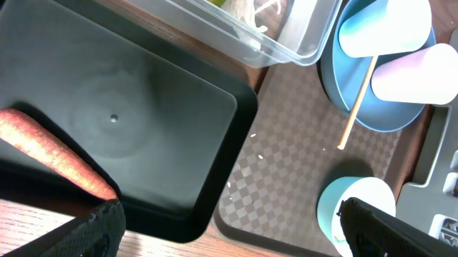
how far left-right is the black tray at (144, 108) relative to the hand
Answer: Close to 9.6 cm to the left.
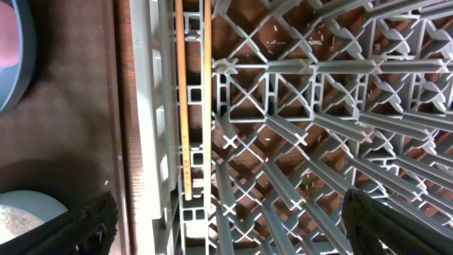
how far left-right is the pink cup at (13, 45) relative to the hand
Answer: Close to 19.2 cm to the left.
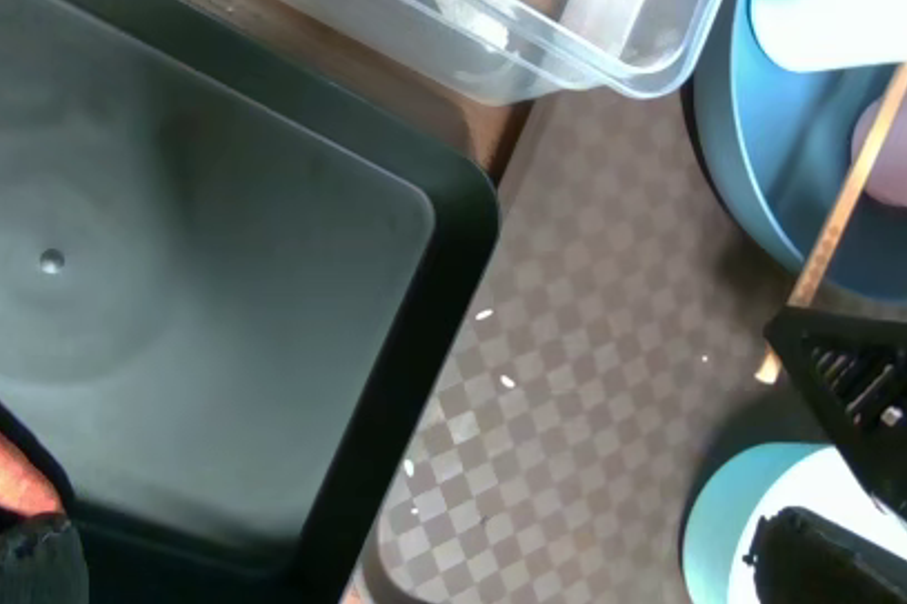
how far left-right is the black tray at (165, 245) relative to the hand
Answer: Close to 9.0 cm to the left.
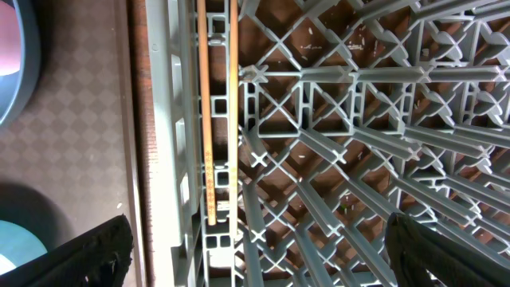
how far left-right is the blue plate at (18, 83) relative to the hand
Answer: Close to 15.9 cm to the left.
